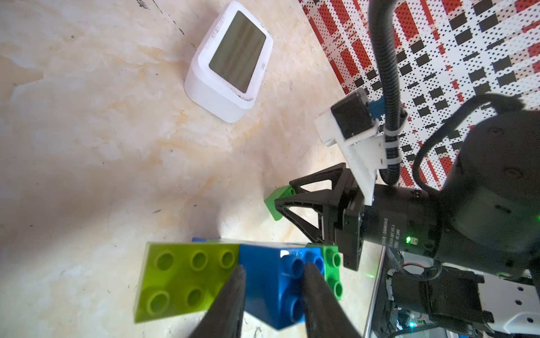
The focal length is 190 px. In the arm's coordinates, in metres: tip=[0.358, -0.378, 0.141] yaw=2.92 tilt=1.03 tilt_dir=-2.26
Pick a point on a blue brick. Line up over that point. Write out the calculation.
Blue brick: at (272, 265)
Going straight down, the gripper lands at: (272, 274)
Offset right in the picture ~ -0.003 m
Offset up in the picture ~ 0.003 m
Picture right, in the arm's axes = (cos(yaw), sin(yaw)) = (cos(2.92), sin(2.92)) = (-0.976, 0.220)
Picture up, in the arm's axes = (-sin(yaw), cos(yaw)) = (-0.220, -0.976)
Move = offset right * picture right + offset up * picture up = -0.003 * (-0.976, 0.220) + 0.003 * (-0.220, -0.976) = (0.002, -0.004) m
Goal = tip + move = (0.358, -0.378) + (0.002, -0.004) = (0.360, -0.382) m
Distance to move = sqrt(0.002**2 + (-0.004)**2) = 0.004 m
Lined up already (within 0.02 m)? 0.004 < 0.02, so yes
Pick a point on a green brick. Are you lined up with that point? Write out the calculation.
Green brick: at (186, 271)
Going straight down, the gripper lands at: (272, 274)
Offset right in the picture ~ -0.035 m
Offset up in the picture ~ 0.001 m
Picture right, in the arm's axes = (cos(yaw), sin(yaw)) = (cos(2.92), sin(2.92)) = (-0.976, 0.220)
Picture up, in the arm's axes = (-sin(yaw), cos(yaw)) = (-0.220, -0.976)
Move = offset right * picture right + offset up * picture up = -0.035 * (-0.976, 0.220) + 0.001 * (-0.220, -0.976) = (0.034, -0.009) m
Goal = tip + move = (0.358, -0.378) + (0.034, -0.009) = (0.392, -0.387) m
Distance to move = sqrt(0.034**2 + (-0.009)**2) = 0.035 m
Lined up (within 0.02 m)? 0.035 >= 0.02, so no
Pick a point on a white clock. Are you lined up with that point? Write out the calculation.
White clock: at (229, 62)
Going straight down, the gripper lands at: (272, 274)
Offset right in the picture ~ -0.010 m
Offset up in the picture ~ 0.195 m
Picture right, in the arm's axes = (cos(yaw), sin(yaw)) = (cos(2.92), sin(2.92)) = (-0.976, 0.220)
Picture up, in the arm's axes = (-sin(yaw), cos(yaw)) = (-0.220, -0.976)
Move = offset right * picture right + offset up * picture up = -0.010 * (-0.976, 0.220) + 0.195 * (-0.220, -0.976) = (-0.033, -0.193) m
Goal = tip + move = (0.358, -0.378) + (-0.033, -0.193) = (0.325, -0.571) m
Distance to move = sqrt((-0.033)**2 + (-0.193)**2) = 0.196 m
Lined up (within 0.02 m)? 0.196 >= 0.02, so no
